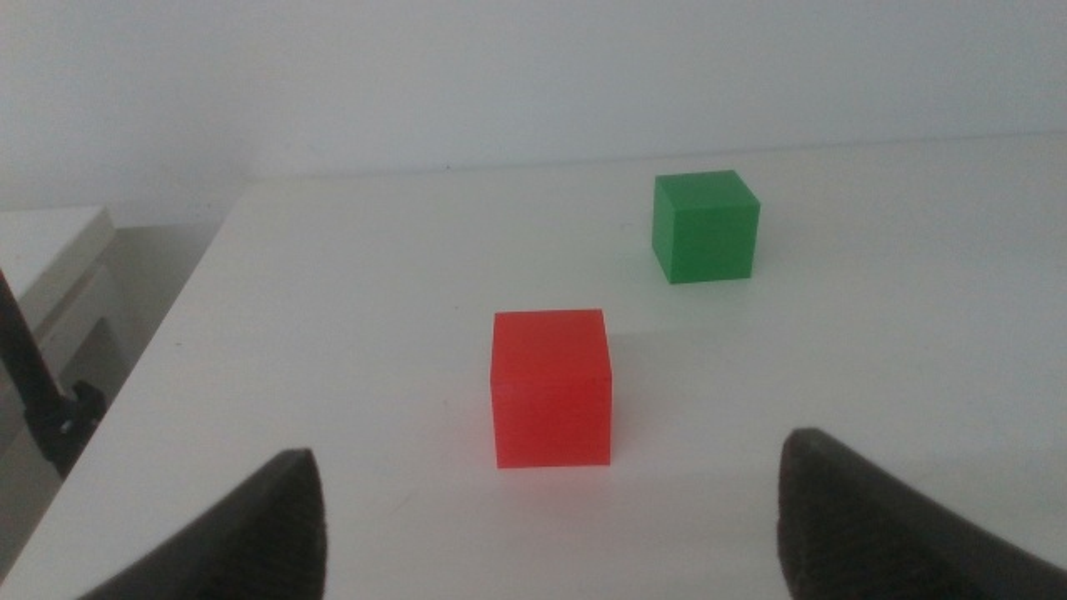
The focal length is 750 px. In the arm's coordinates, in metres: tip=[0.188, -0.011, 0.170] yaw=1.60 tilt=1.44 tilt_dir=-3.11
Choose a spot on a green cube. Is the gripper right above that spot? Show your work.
Green cube: pixel (706, 209)
Spot straight below the gripper: below the image
Error right in the image: about 0.090 m
Error up in the image: about 0.298 m
Image right, in the arm's axes = (cos(yaw), sin(yaw)) = (cos(1.60), sin(1.60)) = (-0.029, 1.000)
Image up, in the arm's axes = (-sin(yaw), cos(yaw)) = (-1.000, -0.029)
Move = error right * image right + error up * image up = 0.090 * (-0.029, 1.000) + 0.298 * (-1.000, -0.029) = (-0.301, 0.081) m
Goal = tip + move = (0.188, -0.011) + (-0.301, 0.081) = (-0.113, 0.070) m
Length of the move = sqrt((-0.301)^2 + 0.081^2) = 0.312 m
Lined up (within 0.02 m)? 0.312 >= 0.02, so no
